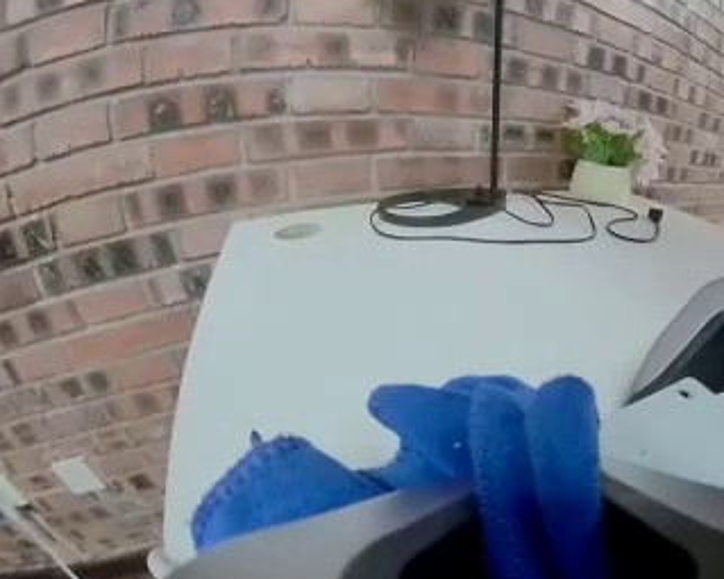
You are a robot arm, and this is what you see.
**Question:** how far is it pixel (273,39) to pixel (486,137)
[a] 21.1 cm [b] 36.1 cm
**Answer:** b

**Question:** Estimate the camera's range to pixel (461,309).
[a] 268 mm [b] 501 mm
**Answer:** a

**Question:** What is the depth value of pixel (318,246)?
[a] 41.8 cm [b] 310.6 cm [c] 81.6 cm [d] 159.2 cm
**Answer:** a

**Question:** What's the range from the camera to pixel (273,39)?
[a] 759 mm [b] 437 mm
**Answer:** b

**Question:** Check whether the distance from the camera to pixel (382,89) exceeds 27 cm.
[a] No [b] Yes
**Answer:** b

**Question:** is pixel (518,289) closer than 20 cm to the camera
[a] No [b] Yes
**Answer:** a

